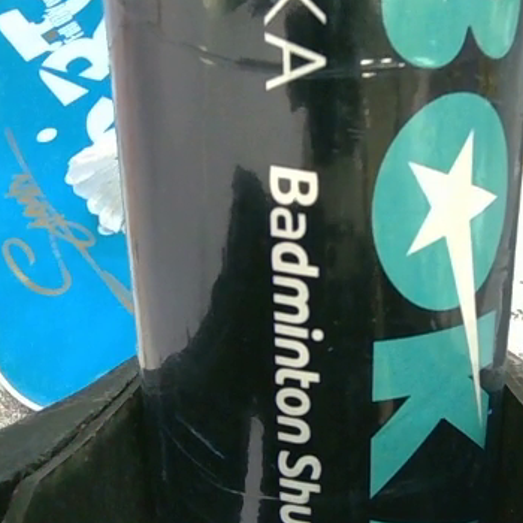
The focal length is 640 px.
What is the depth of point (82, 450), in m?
0.090
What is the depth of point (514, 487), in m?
0.105
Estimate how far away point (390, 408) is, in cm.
8.8
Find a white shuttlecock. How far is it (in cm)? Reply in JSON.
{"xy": [94, 165], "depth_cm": 39.5}
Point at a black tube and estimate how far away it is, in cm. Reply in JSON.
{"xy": [323, 32], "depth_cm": 7.3}
